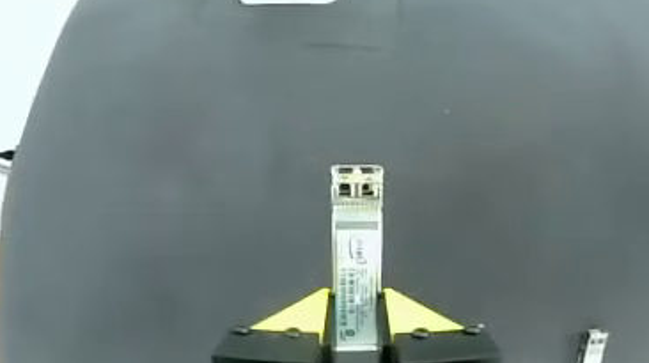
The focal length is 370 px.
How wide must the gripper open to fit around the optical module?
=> 0.014 metres
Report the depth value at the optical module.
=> 0.103 metres
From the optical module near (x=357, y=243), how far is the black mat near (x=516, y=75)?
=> 0.190 metres
